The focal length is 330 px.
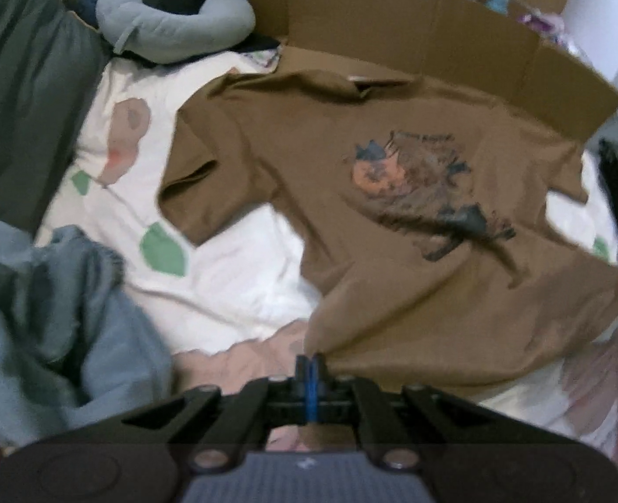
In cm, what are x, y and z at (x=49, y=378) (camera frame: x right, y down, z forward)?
(-24.1, 10.9, 20.8)

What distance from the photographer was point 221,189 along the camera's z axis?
370mm

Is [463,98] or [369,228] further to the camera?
[463,98]

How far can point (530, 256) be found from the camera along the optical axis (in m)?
0.371

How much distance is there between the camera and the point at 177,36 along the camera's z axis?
0.381 meters

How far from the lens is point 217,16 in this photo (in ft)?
1.360

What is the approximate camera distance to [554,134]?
0.511 meters

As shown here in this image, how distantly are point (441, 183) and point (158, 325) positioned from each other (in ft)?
1.302

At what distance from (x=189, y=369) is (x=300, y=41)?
2.217ft

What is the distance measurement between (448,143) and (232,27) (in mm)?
403

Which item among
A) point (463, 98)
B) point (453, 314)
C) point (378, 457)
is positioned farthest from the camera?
point (463, 98)

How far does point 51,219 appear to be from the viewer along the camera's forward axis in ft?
1.186

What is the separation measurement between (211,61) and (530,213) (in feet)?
1.819

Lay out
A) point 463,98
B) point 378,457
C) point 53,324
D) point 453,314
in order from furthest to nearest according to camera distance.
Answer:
point 463,98, point 453,314, point 53,324, point 378,457

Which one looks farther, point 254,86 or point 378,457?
point 254,86

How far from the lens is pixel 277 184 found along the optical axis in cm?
39.0

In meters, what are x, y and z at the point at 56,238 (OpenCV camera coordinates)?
(-0.297, -0.024, 0.295)

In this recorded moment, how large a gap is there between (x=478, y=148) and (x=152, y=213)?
0.494 metres

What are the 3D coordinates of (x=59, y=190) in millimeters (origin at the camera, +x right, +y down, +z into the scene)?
(-377, -104, 378)

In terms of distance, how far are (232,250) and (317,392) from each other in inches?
11.59

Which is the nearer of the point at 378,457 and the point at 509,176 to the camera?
the point at 378,457

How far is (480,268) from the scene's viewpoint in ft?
1.196

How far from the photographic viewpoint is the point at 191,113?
397 mm
